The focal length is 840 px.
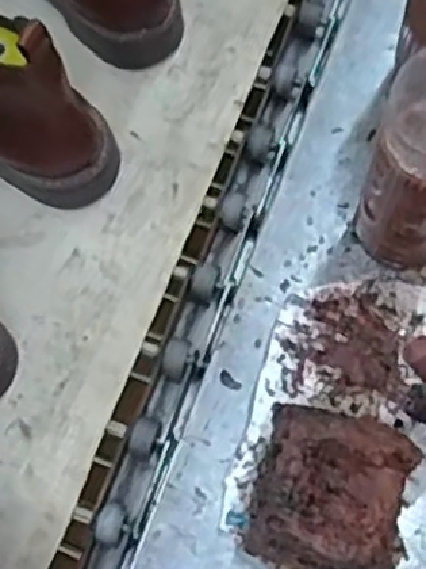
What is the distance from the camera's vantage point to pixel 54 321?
57.0cm

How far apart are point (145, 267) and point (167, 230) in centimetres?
3.1

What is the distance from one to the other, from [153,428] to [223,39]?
0.299 metres

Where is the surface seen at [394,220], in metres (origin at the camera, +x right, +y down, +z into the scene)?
(0.106, -0.037, 0.488)

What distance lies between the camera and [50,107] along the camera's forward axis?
0.508 m

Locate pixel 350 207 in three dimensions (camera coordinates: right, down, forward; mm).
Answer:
(92, -51, 559)

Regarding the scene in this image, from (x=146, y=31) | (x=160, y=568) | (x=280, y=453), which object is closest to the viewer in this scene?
(x=280, y=453)

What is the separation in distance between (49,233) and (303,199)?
18.1 centimetres

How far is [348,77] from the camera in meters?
0.593

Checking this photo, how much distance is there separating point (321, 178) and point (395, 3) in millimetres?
154

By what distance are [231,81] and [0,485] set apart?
1.083 feet

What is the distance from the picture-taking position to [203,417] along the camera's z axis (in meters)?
0.513

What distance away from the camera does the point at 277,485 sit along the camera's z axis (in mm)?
415

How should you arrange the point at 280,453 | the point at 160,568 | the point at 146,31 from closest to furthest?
the point at 280,453 < the point at 160,568 < the point at 146,31

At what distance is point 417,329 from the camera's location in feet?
1.713

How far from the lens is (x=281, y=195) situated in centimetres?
56.3

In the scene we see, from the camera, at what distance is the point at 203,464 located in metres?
0.503

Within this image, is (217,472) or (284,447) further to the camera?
(217,472)

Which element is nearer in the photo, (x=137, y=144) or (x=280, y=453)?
(x=280, y=453)

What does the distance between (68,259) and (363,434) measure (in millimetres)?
262

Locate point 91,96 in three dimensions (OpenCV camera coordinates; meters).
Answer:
(-0.091, -0.140, 0.632)

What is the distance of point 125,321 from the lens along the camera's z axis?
0.566 meters
